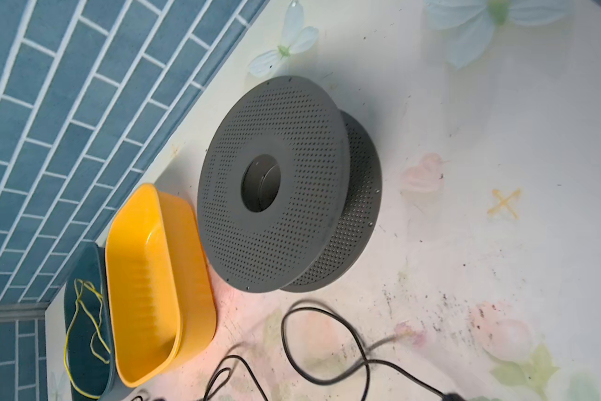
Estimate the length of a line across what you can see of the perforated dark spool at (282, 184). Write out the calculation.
Real size ≈ 20.3 cm
Edge pixels: (199, 184), (381, 184)
Size in the image = 381 − 199 = 182 px
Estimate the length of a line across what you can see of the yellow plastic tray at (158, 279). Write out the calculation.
Real size ≈ 24.4 cm
Edge pixels: (148, 184), (169, 368)
Size in the image = √((169 − 148)² + (368 − 184)²) = 185 px
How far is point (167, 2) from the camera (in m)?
0.426
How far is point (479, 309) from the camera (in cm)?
24.3
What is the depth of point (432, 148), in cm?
27.9
